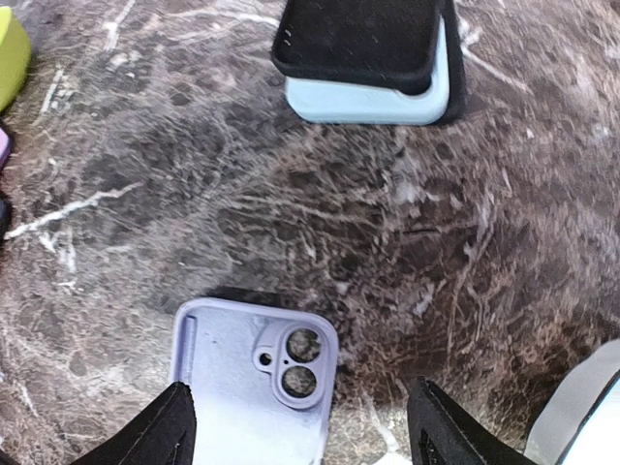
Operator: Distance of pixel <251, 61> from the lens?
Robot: 16.5 centimetres
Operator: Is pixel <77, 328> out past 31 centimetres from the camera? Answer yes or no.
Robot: No
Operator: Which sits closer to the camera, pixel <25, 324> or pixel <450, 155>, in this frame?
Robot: Pixel <450, 155>
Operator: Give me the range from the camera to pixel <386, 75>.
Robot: 12.4 centimetres
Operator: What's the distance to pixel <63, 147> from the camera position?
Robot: 18.1 centimetres
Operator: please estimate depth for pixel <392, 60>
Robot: 12.5 centimetres
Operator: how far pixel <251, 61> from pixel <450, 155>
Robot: 11.6 centimetres
